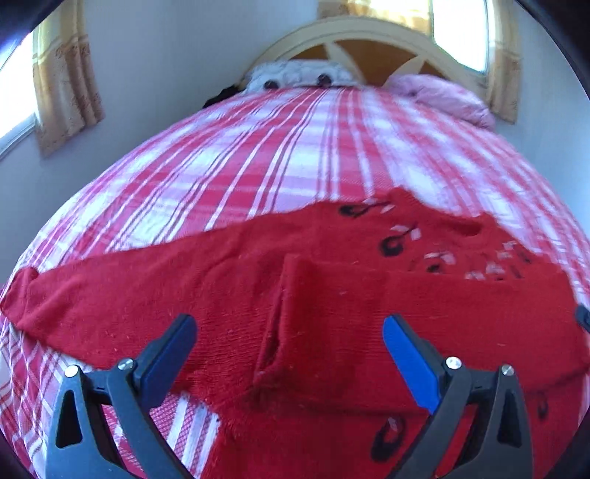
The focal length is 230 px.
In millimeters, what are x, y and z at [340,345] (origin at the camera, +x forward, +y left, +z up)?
(126, -31, -56)

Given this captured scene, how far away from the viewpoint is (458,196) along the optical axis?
247mm

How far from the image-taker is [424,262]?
0.556 feet

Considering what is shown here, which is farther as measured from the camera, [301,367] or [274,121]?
[274,121]

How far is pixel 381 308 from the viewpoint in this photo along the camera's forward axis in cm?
14.1

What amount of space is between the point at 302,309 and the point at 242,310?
1.68 inches

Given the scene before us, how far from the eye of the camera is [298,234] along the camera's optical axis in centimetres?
19.4

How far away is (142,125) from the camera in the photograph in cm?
105.6

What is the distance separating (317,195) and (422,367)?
20.4cm

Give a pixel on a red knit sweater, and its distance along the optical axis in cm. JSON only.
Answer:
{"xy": [332, 294], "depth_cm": 14.8}

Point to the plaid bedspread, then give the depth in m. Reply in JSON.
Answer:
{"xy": [295, 155], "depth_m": 0.307}

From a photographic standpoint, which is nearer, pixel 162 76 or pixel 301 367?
pixel 301 367

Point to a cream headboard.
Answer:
(368,40)

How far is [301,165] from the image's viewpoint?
0.937 feet

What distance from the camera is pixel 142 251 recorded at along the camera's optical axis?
0.196 m

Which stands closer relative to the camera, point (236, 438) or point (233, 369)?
point (236, 438)

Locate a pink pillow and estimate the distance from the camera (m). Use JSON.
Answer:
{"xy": [442, 96], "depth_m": 0.693}

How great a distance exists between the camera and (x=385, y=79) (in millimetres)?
1038

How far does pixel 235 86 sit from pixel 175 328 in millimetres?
1742

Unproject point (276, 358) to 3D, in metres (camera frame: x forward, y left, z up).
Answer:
(0.120, 0.007, -0.062)

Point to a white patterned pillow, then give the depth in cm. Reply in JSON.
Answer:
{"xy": [298, 75], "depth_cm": 85.2}

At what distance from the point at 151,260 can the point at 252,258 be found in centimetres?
10.3
